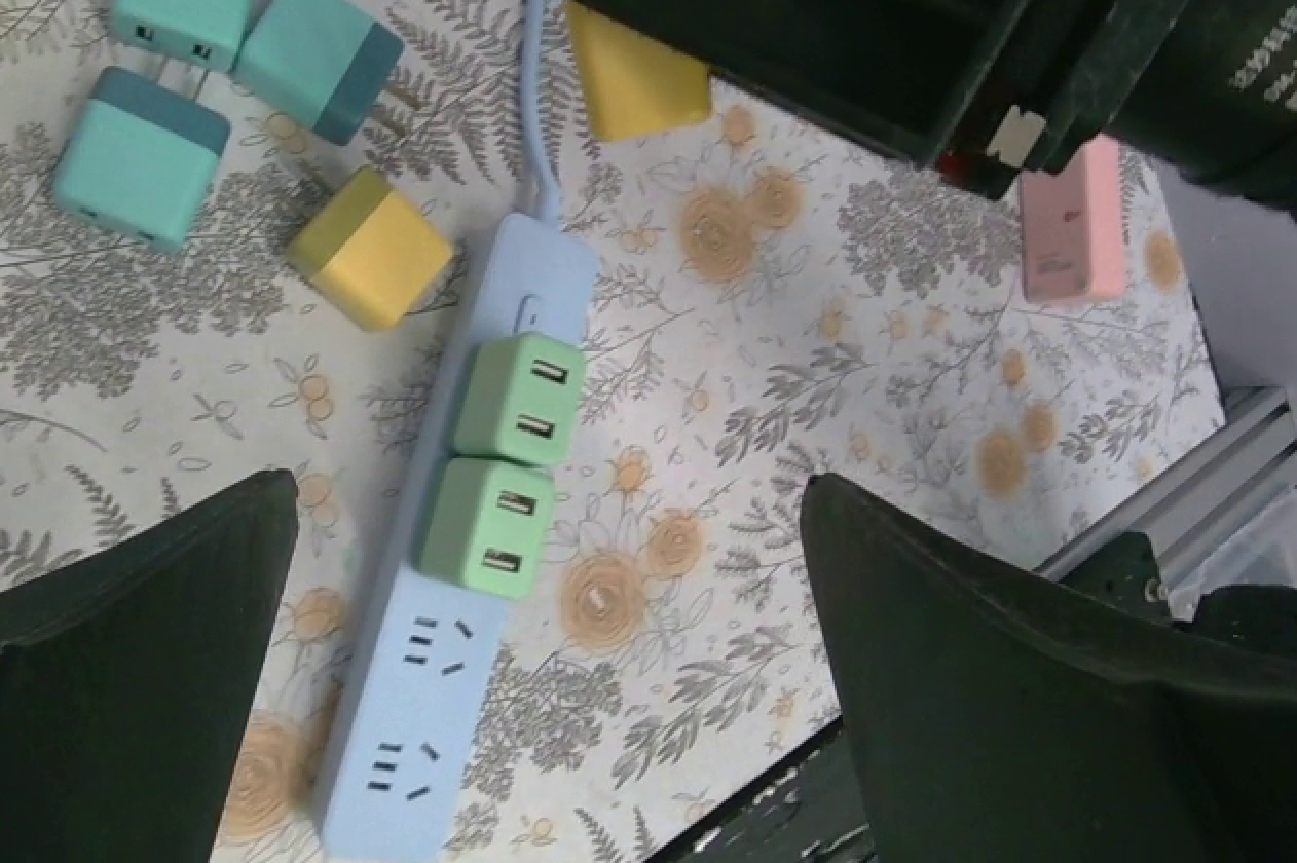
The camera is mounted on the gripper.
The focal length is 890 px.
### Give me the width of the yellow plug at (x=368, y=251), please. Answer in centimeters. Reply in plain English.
Side to side, the width of the yellow plug at (x=368, y=251) is about 4.4 centimeters.

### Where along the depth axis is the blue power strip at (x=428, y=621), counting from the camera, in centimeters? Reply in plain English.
The distance between the lens and the blue power strip at (x=428, y=621) is 30.3 centimeters.

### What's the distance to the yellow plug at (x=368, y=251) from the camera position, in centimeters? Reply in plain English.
The depth of the yellow plug at (x=368, y=251) is 30.4 centimeters.

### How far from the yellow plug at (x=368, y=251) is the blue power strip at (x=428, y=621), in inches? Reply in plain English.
Taking depth into account, the blue power strip at (x=428, y=621) and the yellow plug at (x=368, y=251) are 5.1 inches apart.

